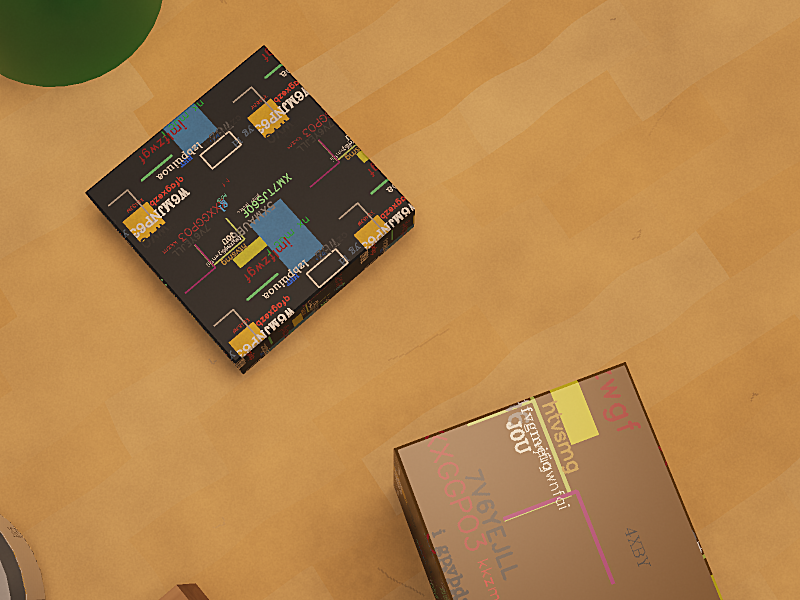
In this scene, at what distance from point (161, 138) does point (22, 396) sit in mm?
110

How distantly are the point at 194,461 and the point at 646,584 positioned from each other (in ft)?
0.71

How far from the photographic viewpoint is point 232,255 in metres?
0.49

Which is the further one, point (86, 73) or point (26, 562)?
point (86, 73)

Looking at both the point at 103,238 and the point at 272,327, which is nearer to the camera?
the point at 272,327

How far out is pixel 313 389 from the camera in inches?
19.99

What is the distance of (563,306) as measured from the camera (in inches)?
20.25

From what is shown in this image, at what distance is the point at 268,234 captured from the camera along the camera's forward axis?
0.49m

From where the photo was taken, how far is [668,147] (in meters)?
0.53

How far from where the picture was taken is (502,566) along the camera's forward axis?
0.34 metres

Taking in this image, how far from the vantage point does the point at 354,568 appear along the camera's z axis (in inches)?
19.49

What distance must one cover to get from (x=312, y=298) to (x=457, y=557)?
0.17 m

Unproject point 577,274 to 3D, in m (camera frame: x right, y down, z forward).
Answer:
(0.068, -0.010, 0.517)

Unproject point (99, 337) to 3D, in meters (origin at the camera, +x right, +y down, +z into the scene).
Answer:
(-0.113, 0.014, 0.511)

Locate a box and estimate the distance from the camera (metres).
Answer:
[253, 208], 0.492 metres

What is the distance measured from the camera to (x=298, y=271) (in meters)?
0.49
